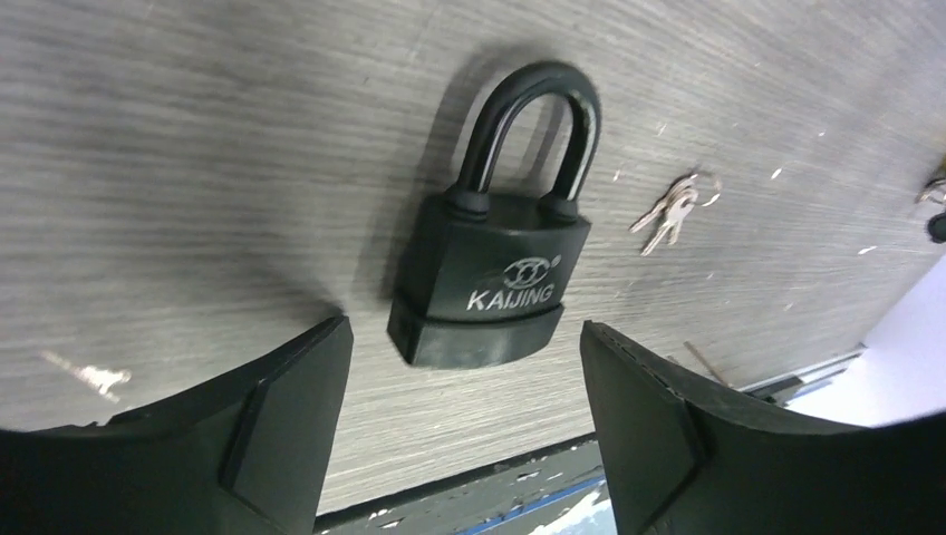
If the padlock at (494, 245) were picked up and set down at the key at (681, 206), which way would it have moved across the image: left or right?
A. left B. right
B
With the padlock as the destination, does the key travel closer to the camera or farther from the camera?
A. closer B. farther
A
